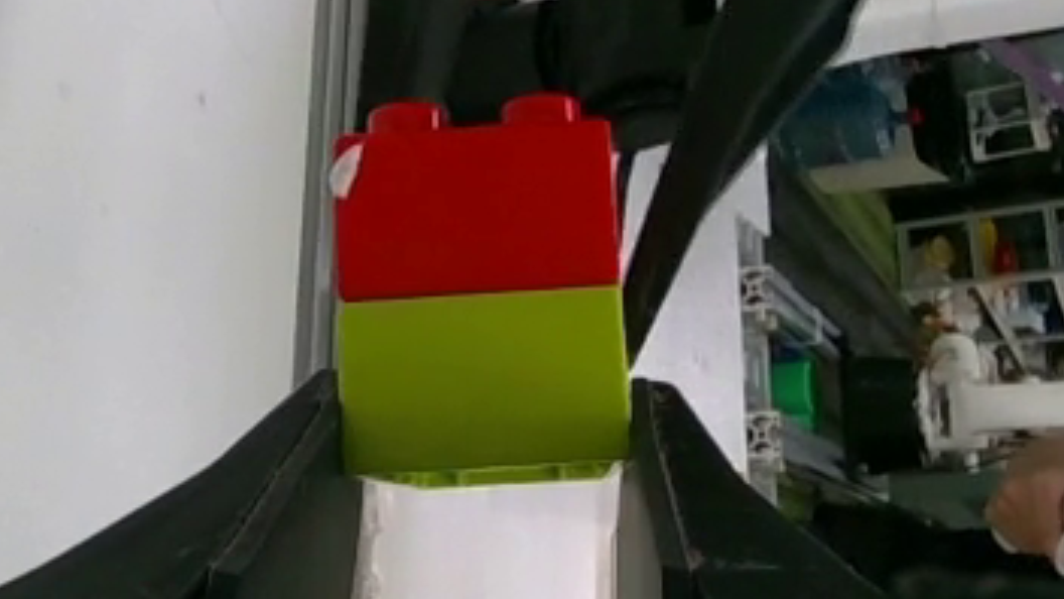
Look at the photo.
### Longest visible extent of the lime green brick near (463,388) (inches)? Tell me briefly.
Around 1.2 inches, longest side.

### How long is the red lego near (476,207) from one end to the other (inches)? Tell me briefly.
It comes to about 1.2 inches.

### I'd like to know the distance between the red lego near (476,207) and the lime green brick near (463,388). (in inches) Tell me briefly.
The distance is about 0.8 inches.

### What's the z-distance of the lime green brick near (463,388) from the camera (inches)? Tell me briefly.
Somewhere near 5.1 inches.

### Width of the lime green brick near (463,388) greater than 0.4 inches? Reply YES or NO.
YES

